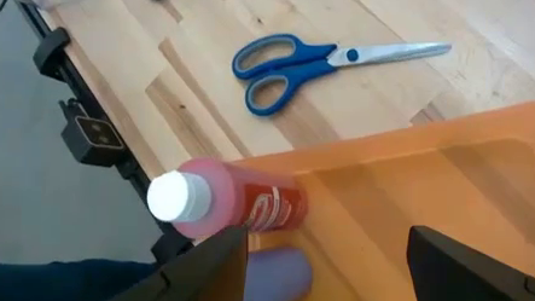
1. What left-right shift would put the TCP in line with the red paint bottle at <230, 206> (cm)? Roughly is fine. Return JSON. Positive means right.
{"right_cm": -5}
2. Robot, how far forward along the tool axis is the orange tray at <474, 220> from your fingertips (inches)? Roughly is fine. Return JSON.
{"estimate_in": 7}
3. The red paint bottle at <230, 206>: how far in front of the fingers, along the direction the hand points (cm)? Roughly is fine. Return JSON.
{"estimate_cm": 11}
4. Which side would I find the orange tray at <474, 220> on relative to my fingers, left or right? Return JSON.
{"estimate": "right"}
